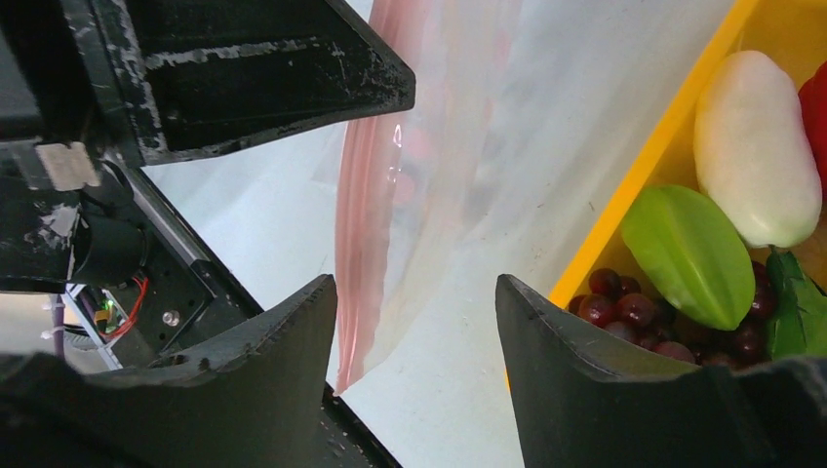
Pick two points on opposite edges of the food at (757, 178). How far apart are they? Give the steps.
True size ≈ 12.4 cm
Edge pixels: (727, 58), (775, 245)
Size in the image = √((775 - 727)² + (245 - 58)²) = 193 px
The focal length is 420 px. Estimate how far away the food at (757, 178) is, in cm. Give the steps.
Distance = focal length · true size / size in the image = 420 · 12.4 / 193 = 27.0 cm
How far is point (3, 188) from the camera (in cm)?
27.8
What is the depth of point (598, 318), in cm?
25.0
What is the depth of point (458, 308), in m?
0.33
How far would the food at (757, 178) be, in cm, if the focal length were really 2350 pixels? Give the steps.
Distance = focal length · true size / size in the image = 2350 · 12.4 / 193 = 151.0 cm
